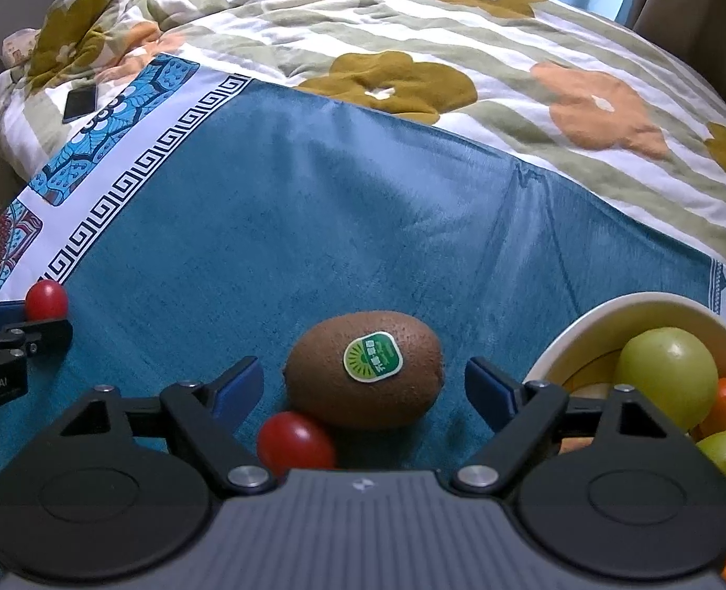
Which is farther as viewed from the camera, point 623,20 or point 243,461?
point 623,20

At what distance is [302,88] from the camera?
0.592 meters

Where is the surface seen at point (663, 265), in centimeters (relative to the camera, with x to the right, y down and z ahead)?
(20.0, -1.6, 20.3)

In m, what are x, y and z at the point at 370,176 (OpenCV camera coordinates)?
(0.005, -0.072, 0.231)

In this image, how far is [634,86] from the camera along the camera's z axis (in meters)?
0.586

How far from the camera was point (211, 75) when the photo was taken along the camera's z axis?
290 millimetres

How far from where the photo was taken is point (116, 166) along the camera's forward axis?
243mm

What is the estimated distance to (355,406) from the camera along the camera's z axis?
14.5 centimetres

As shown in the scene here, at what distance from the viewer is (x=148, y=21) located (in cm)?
68.6

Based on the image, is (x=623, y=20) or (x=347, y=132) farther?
(x=623, y=20)

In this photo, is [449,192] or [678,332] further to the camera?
[449,192]

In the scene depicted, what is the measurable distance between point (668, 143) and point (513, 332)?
0.669 meters

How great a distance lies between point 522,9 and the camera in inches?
27.70

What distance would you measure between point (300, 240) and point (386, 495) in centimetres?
17.3

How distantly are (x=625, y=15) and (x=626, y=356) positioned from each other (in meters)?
1.387

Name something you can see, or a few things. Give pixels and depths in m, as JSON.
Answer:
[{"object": "brown kiwi", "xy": [364, 370], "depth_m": 0.143}, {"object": "flowered quilt", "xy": [461, 53], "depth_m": 0.601}, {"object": "cream bowl", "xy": [592, 315], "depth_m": 0.152}]

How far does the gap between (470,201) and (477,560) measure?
0.209 metres

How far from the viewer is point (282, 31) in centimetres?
67.7
